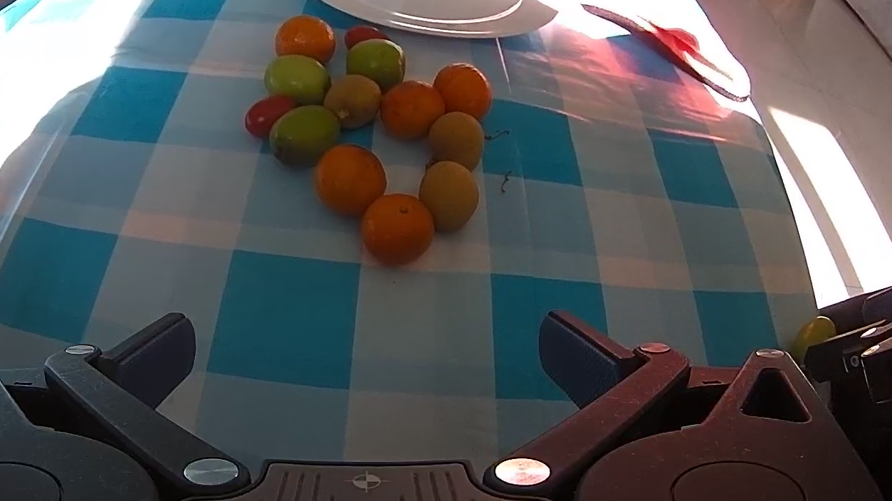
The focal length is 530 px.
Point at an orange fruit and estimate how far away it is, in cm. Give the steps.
Position in the image: (349, 177)
Opposite edges: (323, 204), (373, 154)
Span in pixels = sqrt((373 - 323)**2 + (204 - 154)**2) = 71 px
Actual span ~ 3.1 cm
Distance from the camera = focal length * actual span / span in pixels = 530 * 3.1 / 71 = 23.1 cm
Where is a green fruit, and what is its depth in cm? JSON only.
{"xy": [297, 77], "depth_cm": 26.8}
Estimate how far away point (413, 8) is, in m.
0.35
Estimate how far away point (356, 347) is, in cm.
20.2
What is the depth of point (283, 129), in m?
0.24
